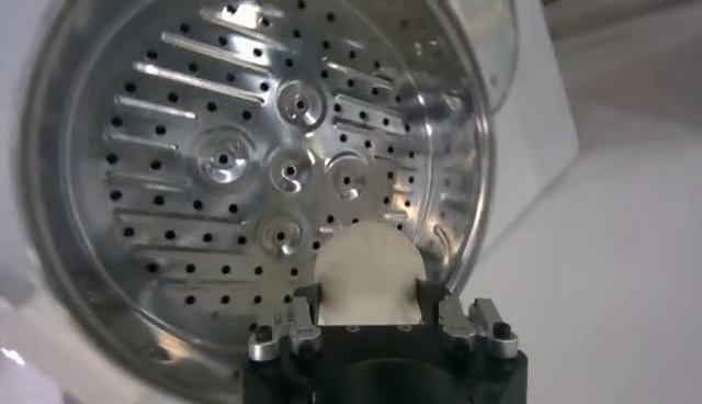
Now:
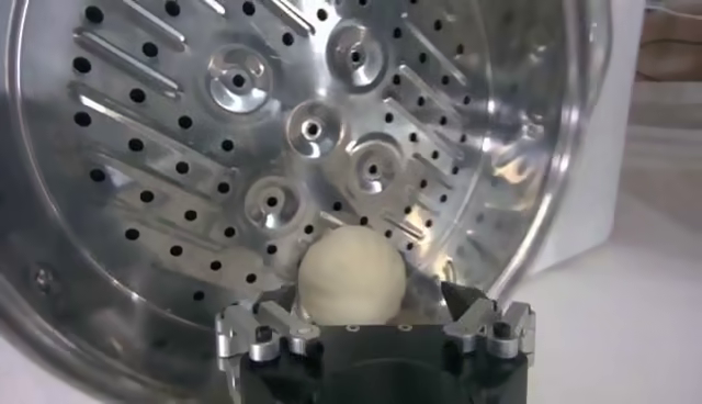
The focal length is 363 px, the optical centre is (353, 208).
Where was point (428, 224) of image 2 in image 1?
[407, 204]
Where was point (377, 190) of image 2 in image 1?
[356, 194]
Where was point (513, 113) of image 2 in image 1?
[437, 95]
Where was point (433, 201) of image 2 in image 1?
[404, 185]
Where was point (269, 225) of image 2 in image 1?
[285, 254]
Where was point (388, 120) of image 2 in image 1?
[343, 139]
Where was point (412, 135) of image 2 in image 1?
[367, 142]
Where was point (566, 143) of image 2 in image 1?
[479, 105]
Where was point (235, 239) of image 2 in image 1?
[264, 275]
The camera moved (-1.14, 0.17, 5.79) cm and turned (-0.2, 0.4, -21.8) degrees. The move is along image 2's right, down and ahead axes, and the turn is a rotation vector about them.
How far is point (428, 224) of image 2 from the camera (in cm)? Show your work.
In image 1: (407, 204)
Lens distortion: small
Corrected for the turn = (407, 204) rotated by (0.2, -0.4, 21.8) degrees = (402, 223)
Shift in x = 402 - 428 = -26 px
Pixels from centre = 402 - 353 = 49 px
Depth = (focal length * move right - pixels from centre * move ahead) / shift = (363 * (-1.14) - 49 * 5.79) / (-26) = (-413.82 - 283.71) / (-26) = -697.53 / (-26) = 26.8 cm
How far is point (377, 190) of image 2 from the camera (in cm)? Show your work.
In image 1: (356, 194)
Lens distortion: small
Corrected for the turn = (356, 194) rotated by (0.2, -0.4, 21.8) degrees = (359, 194)
Shift in x = 359 - 377 = -18 px
Pixels from centre = 359 - 353 = 6 px
Depth = (focal length * move right - pixels from centre * move ahead) / shift = (363 * (-1.14) - 6 * 5.79) / (-18) = (-413.82 - 34.74) / (-18) = -448.56 / (-18) = 24.9 cm
